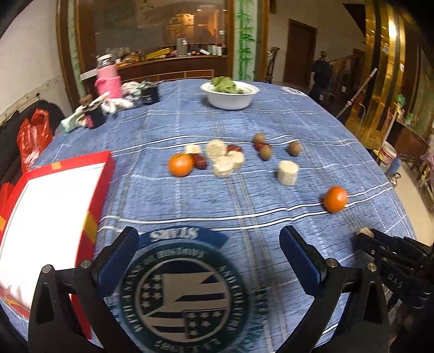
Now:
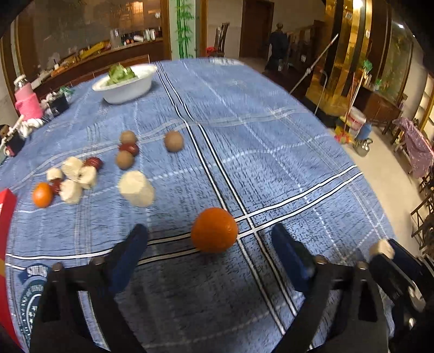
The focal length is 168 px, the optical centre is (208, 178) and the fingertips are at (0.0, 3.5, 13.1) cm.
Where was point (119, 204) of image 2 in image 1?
[271, 181]
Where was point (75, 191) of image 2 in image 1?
[232, 167]
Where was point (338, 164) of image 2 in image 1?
[380, 179]
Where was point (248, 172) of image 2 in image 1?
[337, 175]
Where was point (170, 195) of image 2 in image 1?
[302, 181]
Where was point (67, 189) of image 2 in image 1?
[224, 163]
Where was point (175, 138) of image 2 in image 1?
[297, 146]
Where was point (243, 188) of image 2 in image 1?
[336, 184]
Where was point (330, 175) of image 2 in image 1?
[377, 184]
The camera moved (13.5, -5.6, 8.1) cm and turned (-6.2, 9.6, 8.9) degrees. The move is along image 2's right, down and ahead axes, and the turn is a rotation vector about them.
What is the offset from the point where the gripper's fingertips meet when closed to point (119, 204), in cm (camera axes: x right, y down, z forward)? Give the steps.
Match in image 1: (271, 181)
Lens distortion: too large to triangulate
Depth ≈ 14.9 cm
Right of the camera ≈ -8.9 cm
Down from the camera ≈ 2.6 cm
From the fingertips = (right, down, depth) − fingertips = (-8.9, 2.6, 14.9) − (0.0, 3.5, 13.1) = (-8.9, -0.9, 1.8) cm
Would the fingertips close on that exact spot? no
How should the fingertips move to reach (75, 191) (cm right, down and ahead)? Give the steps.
Match in image 1: (232, 167)
Lens distortion: too large to triangulate
Depth ≈ 14.0 cm
Right of the camera ≈ -14.6 cm
Down from the camera ≈ 1.5 cm
From the fingertips = (right, down, depth) − fingertips = (-14.6, 1.5, 14.0) − (0.0, 3.5, 13.1) = (-14.6, -2.0, 0.9) cm
Would the fingertips close on that exact spot? no
